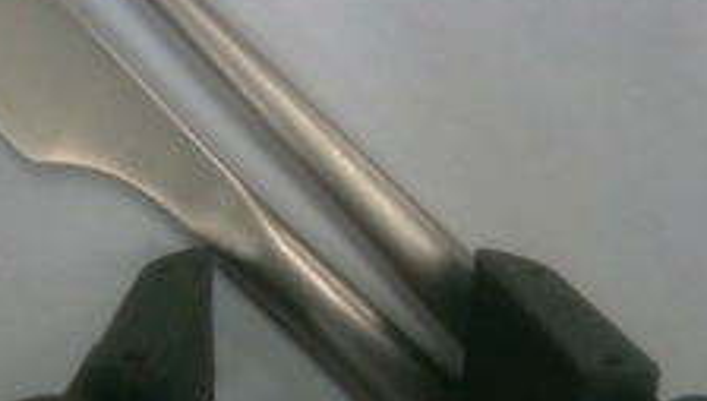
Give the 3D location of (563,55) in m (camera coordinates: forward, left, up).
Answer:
(0.121, -0.034, 0.024)

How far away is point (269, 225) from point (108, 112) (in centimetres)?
3.1

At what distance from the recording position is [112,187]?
4.13 inches

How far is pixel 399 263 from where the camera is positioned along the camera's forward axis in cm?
11.2

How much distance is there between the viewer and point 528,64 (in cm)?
12.0

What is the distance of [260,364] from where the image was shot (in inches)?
4.27

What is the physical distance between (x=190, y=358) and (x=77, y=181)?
0.04 meters

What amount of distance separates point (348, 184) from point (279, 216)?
12 mm

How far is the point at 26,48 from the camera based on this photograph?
4.05 inches

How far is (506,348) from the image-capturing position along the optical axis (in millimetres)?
83

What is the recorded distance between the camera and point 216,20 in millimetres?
109

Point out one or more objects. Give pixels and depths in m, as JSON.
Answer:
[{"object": "knife", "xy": [71, 127], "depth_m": 0.104}]

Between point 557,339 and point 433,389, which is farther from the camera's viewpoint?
point 433,389

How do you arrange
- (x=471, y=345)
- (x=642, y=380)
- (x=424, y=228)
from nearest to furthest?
(x=642, y=380)
(x=471, y=345)
(x=424, y=228)

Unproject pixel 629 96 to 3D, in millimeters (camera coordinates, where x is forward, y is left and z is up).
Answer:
(123, -46, 17)

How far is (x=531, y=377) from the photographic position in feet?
0.25

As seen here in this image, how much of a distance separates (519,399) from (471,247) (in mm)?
40

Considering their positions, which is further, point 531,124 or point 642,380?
point 531,124
